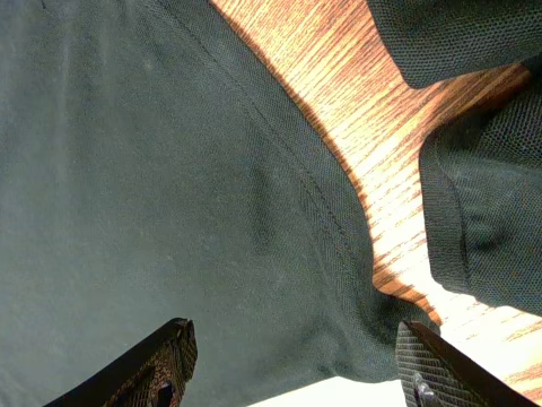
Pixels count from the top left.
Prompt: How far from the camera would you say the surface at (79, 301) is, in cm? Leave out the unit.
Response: 28.8

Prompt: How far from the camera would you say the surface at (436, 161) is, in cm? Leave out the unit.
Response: 13.2

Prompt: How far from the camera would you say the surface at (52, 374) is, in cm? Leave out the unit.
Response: 36.5

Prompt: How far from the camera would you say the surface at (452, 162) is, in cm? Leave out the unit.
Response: 12.1

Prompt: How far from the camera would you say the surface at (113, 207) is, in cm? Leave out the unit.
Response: 22.7

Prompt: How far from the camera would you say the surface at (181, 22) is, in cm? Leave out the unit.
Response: 15.9

